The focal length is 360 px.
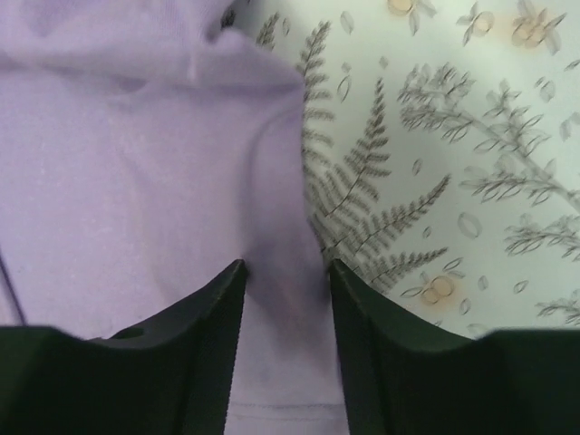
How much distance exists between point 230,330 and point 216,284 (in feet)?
0.050

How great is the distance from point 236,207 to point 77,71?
0.098 metres

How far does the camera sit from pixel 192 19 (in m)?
0.110

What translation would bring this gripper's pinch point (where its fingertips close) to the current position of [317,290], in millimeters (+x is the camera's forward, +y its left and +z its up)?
(2, -13, -10)

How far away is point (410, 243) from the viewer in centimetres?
14.1

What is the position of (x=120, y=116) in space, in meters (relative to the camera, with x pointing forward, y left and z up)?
(0.160, 0.077, 0.048)

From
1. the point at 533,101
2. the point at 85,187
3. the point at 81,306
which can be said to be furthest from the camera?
the point at 81,306

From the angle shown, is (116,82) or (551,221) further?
(116,82)

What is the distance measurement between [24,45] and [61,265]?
0.124m

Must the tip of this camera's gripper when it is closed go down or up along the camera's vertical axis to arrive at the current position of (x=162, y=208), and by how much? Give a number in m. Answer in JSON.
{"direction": "up", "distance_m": 0.025}

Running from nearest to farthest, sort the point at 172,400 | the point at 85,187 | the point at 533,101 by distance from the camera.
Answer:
the point at 172,400 < the point at 533,101 < the point at 85,187

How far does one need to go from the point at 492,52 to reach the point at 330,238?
8.7cm

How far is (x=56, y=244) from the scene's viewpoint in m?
0.196

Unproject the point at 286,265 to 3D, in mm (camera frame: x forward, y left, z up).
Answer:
(151, 1, -18)

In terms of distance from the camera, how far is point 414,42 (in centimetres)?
12.2

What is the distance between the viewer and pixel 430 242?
13.8cm

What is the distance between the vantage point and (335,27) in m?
0.128

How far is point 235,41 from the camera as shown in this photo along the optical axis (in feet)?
0.380

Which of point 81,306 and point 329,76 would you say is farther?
point 81,306

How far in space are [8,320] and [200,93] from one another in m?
0.204

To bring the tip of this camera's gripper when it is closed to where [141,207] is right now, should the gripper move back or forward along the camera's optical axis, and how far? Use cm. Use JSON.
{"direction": "forward", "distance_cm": 2.0}

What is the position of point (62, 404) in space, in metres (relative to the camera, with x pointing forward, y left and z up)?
(0.036, 0.023, -0.019)

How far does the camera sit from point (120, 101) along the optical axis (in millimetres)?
158

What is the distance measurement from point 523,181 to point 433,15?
0.213ft

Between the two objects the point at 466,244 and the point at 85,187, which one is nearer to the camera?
the point at 466,244

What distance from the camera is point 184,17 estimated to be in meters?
0.110

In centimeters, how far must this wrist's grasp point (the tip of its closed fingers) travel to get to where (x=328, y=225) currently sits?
2.5
